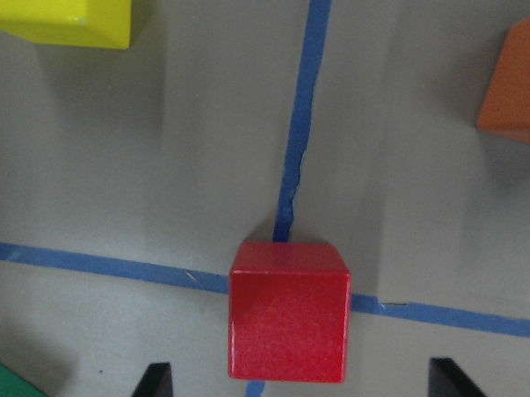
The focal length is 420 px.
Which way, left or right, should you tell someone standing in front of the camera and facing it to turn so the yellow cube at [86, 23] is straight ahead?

right

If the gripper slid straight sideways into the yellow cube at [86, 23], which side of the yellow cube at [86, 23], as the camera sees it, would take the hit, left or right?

right

